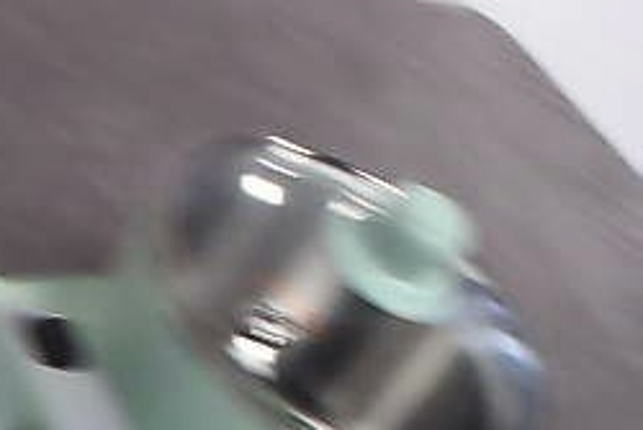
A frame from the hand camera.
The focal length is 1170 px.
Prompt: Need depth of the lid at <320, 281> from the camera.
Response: 38.7 cm

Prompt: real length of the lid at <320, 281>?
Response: 14.9 cm

